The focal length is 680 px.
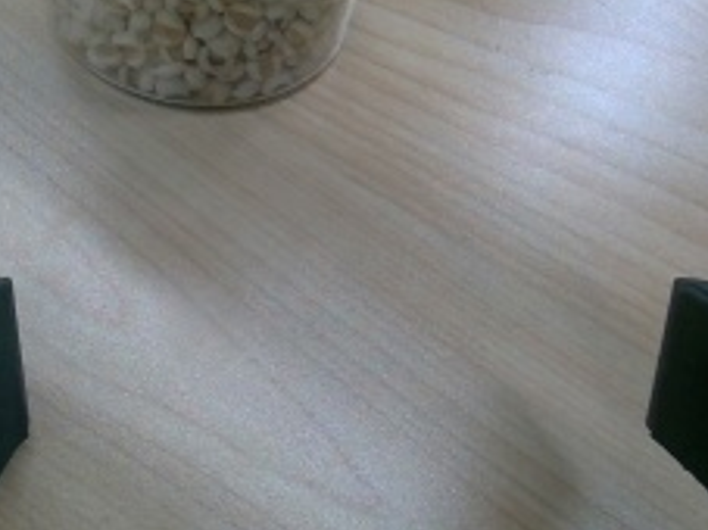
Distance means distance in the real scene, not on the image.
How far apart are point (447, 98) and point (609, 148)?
0.122 feet

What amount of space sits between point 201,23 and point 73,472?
0.250ft

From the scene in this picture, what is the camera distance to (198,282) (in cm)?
11.5

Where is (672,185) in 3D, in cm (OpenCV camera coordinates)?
(6.8, -1.7, 15.4)

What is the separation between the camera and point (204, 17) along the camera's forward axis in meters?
0.114

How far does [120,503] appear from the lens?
0.095 m

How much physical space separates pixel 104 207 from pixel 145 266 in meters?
0.014

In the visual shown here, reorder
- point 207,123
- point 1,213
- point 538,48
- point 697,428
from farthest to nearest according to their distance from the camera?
point 538,48 → point 207,123 → point 1,213 → point 697,428

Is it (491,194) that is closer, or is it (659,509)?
(659,509)

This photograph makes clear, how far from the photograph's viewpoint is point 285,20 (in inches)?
4.76

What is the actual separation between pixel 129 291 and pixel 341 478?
46 mm

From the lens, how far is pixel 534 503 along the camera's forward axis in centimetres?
11.2

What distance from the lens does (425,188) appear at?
137 millimetres

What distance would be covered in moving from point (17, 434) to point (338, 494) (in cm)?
4.8

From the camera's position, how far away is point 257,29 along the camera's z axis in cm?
11.9

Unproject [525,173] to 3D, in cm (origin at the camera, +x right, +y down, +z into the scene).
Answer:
(3.5, -1.9, 14.6)

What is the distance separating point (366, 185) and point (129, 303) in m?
0.052

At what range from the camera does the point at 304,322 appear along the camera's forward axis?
117 mm

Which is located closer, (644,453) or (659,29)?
(644,453)

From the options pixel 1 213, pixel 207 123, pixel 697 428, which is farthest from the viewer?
pixel 207 123

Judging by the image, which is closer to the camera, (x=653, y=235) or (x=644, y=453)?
(x=644, y=453)

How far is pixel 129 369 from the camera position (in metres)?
0.105

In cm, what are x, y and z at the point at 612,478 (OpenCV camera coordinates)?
(4.2, 3.5, 11.7)
